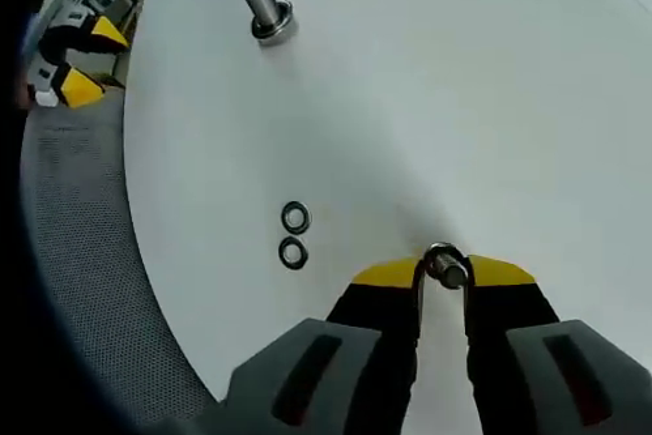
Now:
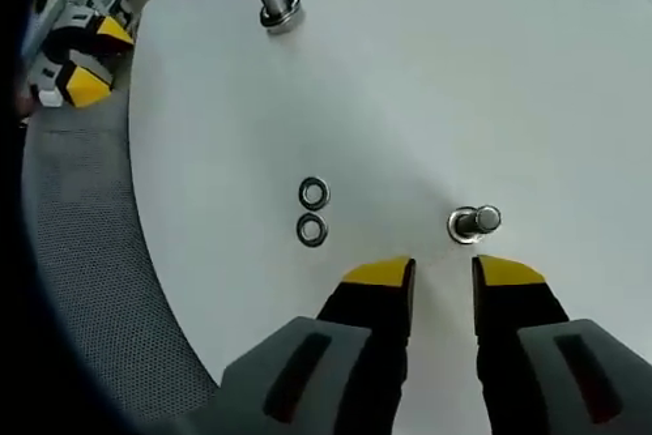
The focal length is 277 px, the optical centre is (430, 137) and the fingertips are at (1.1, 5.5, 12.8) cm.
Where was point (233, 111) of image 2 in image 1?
[222, 122]
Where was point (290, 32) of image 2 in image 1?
[283, 44]
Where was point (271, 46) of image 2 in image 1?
[262, 57]
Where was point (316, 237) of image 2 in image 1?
[298, 260]
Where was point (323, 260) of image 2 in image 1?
[306, 278]
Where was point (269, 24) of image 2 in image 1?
[261, 35]
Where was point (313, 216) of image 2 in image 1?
[295, 240]
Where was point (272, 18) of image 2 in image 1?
[264, 30]
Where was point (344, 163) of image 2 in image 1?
[335, 175]
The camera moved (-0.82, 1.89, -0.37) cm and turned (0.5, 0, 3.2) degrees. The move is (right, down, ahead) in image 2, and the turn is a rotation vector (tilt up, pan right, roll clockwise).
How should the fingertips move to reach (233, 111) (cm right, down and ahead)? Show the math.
In image 1: (222, 122)
Lens distortion: too large to triangulate
Depth by eye: about 16.3 cm
Right of the camera: about -14.4 cm
Down from the camera: about -1.9 cm
Offset = (right, down, depth) - fingertips = (-14.4, -1.9, 16.3) - (1.1, 5.5, 12.8) = (-15.5, -7.4, 3.5) cm
Would the fingertips close on that exact spot? no
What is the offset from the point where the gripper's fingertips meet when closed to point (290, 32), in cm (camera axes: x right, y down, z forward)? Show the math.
In image 1: (283, 44)
Lens distortion: too large to triangulate
Depth by eye: about 18.8 cm
Right of the camera: about -11.1 cm
Down from the camera: about -8.4 cm
Offset = (right, down, depth) - fingertips = (-11.1, -8.4, 18.8) - (1.1, 5.5, 12.8) = (-12.2, -13.9, 6.0) cm
Would the fingertips close on that exact spot? no
